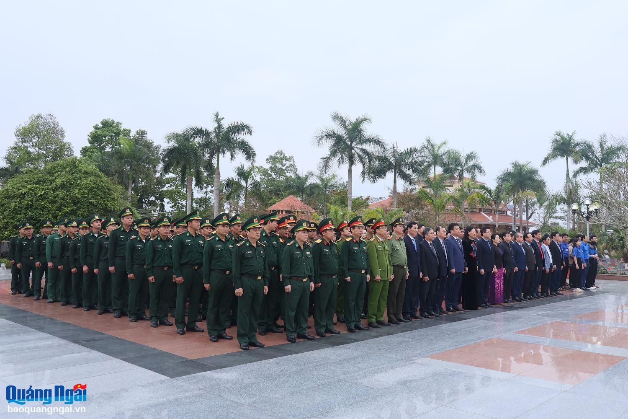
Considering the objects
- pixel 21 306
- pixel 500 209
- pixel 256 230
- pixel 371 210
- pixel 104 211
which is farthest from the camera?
pixel 500 209

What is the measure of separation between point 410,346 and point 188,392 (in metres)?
2.96

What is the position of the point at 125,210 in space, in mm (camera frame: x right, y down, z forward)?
(-3292, 18, 8203)

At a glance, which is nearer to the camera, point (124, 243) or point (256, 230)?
point (256, 230)

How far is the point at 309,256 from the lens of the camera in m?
6.40

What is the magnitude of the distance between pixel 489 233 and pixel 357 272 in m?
4.09

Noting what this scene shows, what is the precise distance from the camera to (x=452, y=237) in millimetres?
8898

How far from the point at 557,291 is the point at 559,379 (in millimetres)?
8964

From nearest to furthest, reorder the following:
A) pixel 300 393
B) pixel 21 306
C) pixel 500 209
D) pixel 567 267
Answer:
pixel 300 393
pixel 21 306
pixel 567 267
pixel 500 209

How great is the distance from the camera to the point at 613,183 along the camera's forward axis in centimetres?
2123

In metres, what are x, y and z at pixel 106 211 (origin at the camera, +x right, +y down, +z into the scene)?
(-8.12, 0.09, 18.36)

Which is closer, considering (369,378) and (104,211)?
(369,378)

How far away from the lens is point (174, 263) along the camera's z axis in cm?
669

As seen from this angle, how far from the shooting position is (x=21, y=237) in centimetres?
1090

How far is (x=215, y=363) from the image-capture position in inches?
196

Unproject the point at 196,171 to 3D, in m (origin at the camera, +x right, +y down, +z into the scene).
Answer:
(-6.92, -2.23, 27.55)

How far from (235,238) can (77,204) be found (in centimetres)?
1321

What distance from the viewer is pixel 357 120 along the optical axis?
85.9ft

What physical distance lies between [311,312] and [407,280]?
175 centimetres

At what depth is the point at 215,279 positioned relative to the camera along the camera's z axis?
245 inches

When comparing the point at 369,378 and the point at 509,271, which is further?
the point at 509,271

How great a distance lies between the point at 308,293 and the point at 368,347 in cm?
110

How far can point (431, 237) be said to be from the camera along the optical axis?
8391 mm
